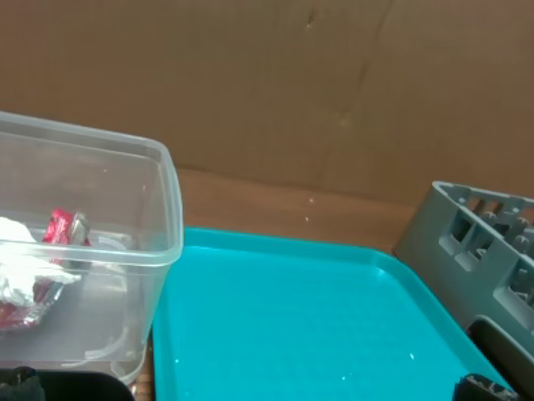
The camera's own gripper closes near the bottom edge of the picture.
1. I need to know whether the teal tray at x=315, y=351 is less than 0.66 m from the hand's fingertips.
a) No
b) Yes
b)
2. The dish rack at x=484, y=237 — how far ahead of the fingertips along the approach axis?
a) 0.628 m
b) 0.332 m
c) 0.093 m
d) 0.176 m
b)
3. Side offset from my fingertips to the dish rack?
a) right 0.246 m
b) left 0.246 m
a)
